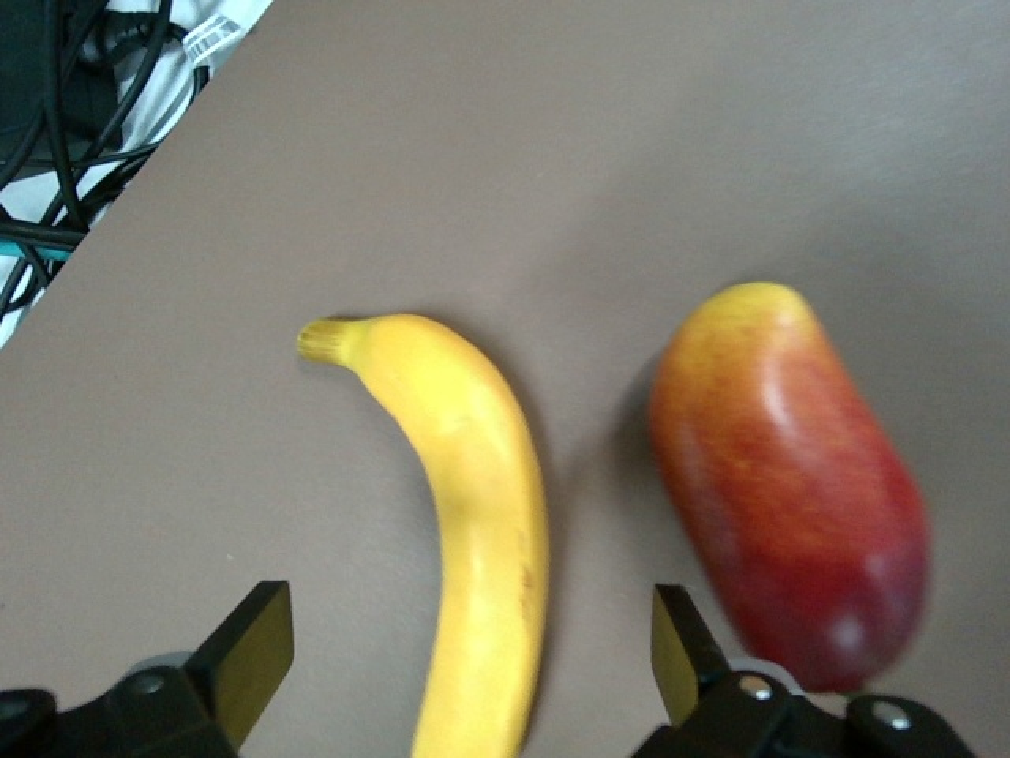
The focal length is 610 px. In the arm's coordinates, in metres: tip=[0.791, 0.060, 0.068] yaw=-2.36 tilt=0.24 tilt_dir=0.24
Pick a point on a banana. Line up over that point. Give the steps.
Banana: at (474, 506)
Where the gripper would land: (499, 583)
Error right in the image ~ -0.008 m
Error up in the image ~ 0.025 m
Image right, in the arm's axes = (cos(yaw), sin(yaw)) = (cos(-2.36), sin(-2.36)) = (-0.710, -0.704)
Image up, in the arm's axes = (-sin(yaw), cos(yaw)) = (0.704, -0.710)
Move = error right * image right + error up * image up = -0.008 * (-0.710, -0.704) + 0.025 * (0.704, -0.710) = (0.023, -0.012) m
Goal = tip + move = (0.791, 0.060) + (0.023, -0.012) = (0.814, 0.048) m
Length of the move = sqrt(0.023**2 + (-0.012)**2) = 0.026 m
Lined up before the move (within 0.02 m)? 0.026 >= 0.02, so no
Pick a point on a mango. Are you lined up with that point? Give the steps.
Mango: at (788, 482)
Where the gripper would land: (499, 583)
Error right in the image ~ 0.083 m
Error up in the image ~ 0.036 m
Image right, in the arm's axes = (cos(yaw), sin(yaw)) = (cos(-2.36), sin(-2.36)) = (-0.710, -0.704)
Image up, in the arm's axes = (-sin(yaw), cos(yaw)) = (0.704, -0.710)
Move = error right * image right + error up * image up = 0.083 * (-0.710, -0.704) + 0.036 * (0.704, -0.710) = (-0.034, -0.084) m
Goal = tip + move = (0.791, 0.060) + (-0.034, -0.084) = (0.757, -0.024) m
Length of the move = sqrt((-0.034)**2 + (-0.084)**2) = 0.091 m
Lined up (within 0.02 m)? 0.091 >= 0.02, so no
